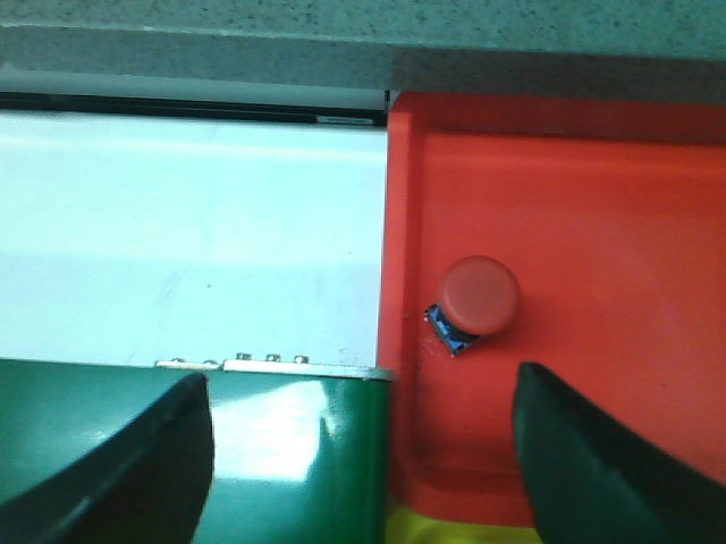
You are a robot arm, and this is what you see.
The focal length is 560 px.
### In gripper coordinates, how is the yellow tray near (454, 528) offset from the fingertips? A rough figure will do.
From the current fingertip position, the yellow tray near (454, 528) is reached by moving 42 mm right, 147 mm down and 112 mm forward.

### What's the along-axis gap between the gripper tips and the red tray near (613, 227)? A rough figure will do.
Along the gripper's pointing direction, the red tray near (613, 227) lies ahead of the fingertips by 240 mm.

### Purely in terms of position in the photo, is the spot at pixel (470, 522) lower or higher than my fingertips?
In the photo, the spot at pixel (470, 522) appears lower than the fingertips.

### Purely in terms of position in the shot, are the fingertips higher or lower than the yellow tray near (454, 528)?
In the shot, the fingertips appear higher than the yellow tray near (454, 528).

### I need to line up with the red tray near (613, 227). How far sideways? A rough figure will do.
To line the gripper up with the red tray near (613, 227), it needs to move 154 mm right.

